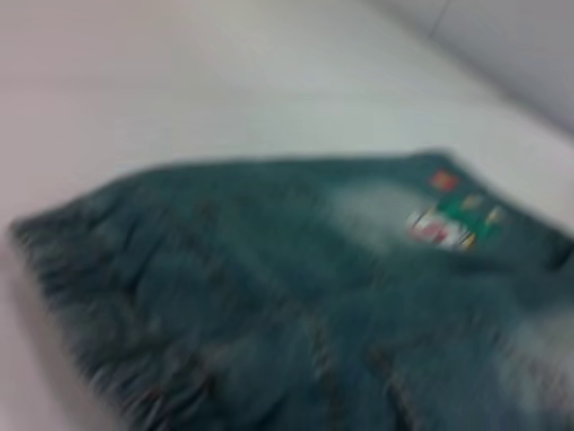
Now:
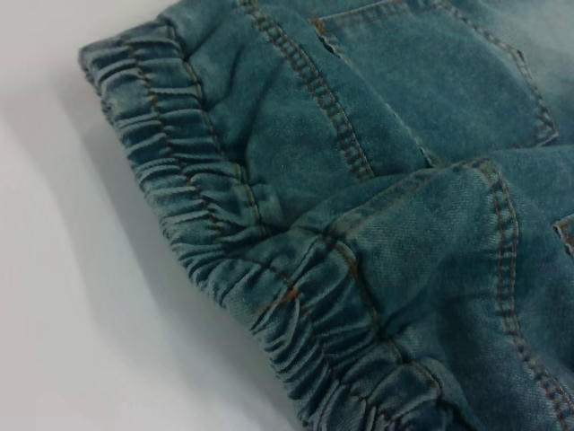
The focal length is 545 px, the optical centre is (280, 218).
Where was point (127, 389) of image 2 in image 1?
out of view
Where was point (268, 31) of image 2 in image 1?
[163, 210]
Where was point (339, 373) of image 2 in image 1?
out of view
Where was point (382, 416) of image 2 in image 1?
out of view
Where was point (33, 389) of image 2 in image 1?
out of view
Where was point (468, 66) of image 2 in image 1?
[316, 233]
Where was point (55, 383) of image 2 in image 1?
out of view
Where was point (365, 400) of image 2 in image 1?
out of view
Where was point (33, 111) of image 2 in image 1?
out of view
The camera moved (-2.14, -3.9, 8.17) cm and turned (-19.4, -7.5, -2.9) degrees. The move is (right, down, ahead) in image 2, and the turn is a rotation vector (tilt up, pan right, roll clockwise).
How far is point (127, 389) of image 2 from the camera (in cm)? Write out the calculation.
Match in image 1: out of view, so can't triangulate
Depth by eye ~ 19.1 cm
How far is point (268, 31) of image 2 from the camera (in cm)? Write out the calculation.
Match in image 1: (163, 210)
Lens distortion: small
Corrected for the turn = (163, 210) rotated by (19.4, 7.5, 2.9) degrees = (237, 14)
Disparity in x = 237 - 268 = -31 px
Pixels from centre = 237 - 280 = -43 px
Depth = (focal length * move right - pixels from centre * move ahead) / disparity = (545 * (-2.14) - (-43) * 8.17) / (-31) = (-1166.3 - (-351.31)) / (-31) = -814.99 / (-31) = 26.3 cm
